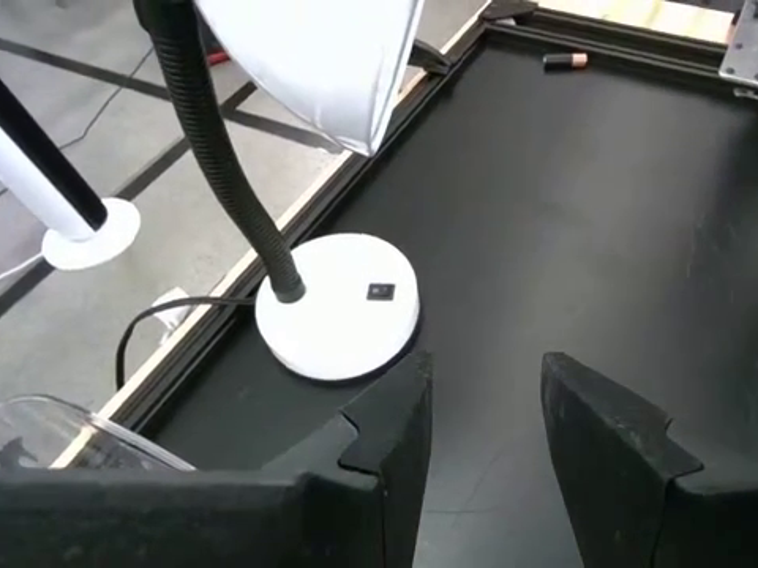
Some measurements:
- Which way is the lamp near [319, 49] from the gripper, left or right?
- left
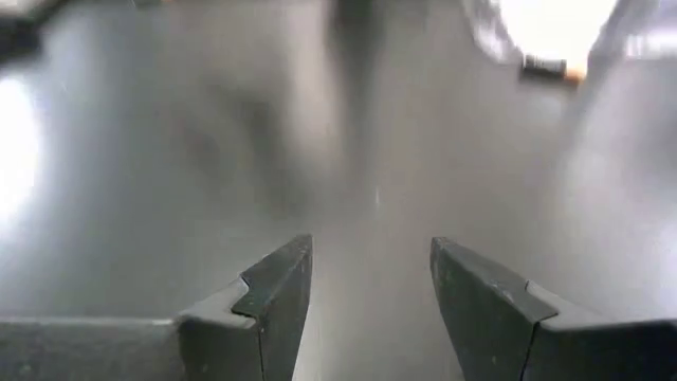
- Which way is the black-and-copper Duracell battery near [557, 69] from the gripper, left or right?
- right
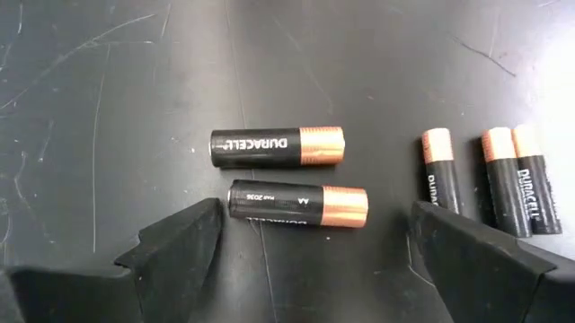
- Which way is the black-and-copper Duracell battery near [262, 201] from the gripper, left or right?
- left
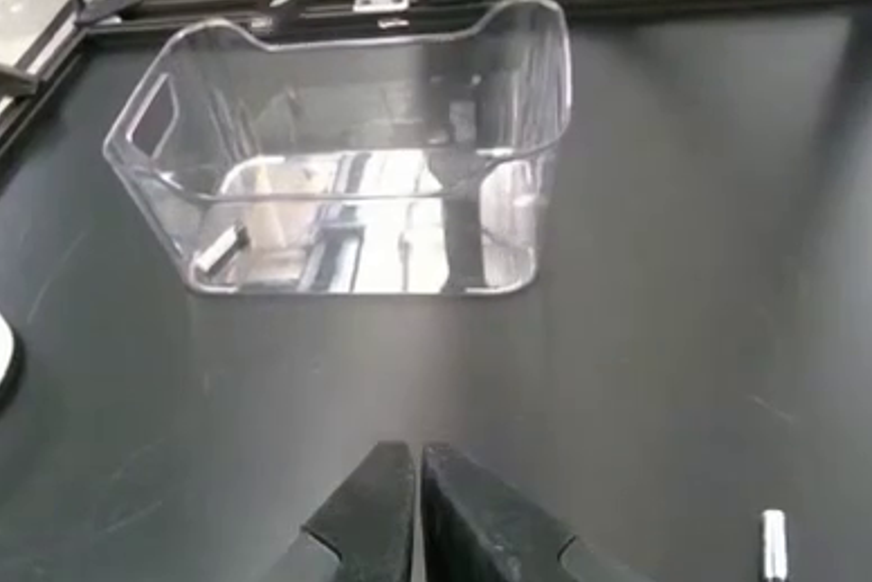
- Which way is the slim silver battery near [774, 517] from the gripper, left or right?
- right
